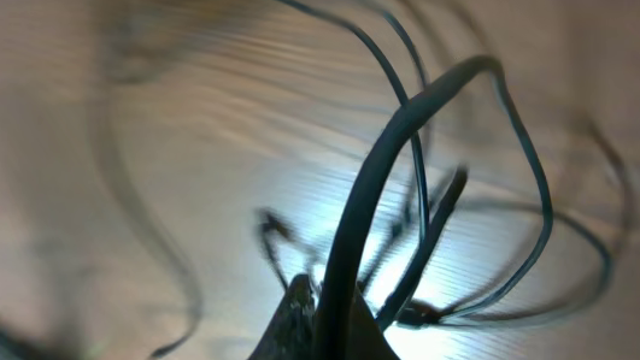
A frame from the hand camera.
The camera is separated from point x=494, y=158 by 26.5cm.
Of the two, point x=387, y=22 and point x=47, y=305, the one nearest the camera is point x=387, y=22.
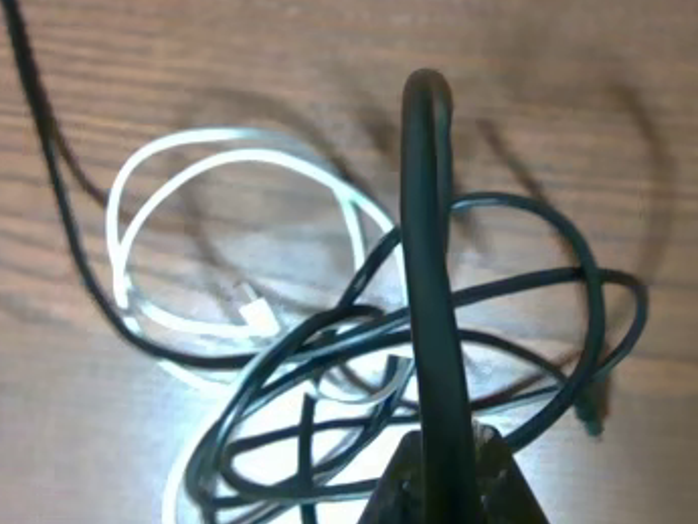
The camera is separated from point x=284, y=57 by 25.1cm.
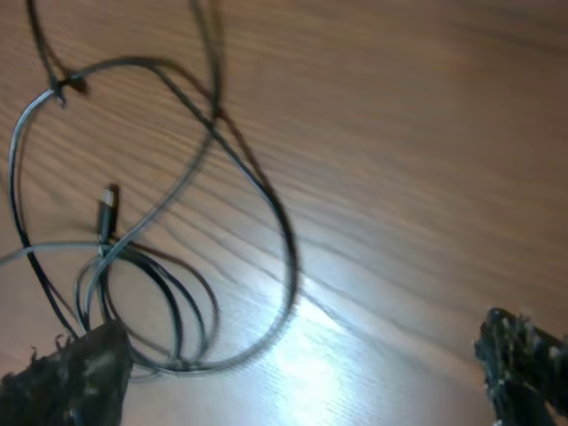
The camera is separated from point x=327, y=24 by 22.5cm.
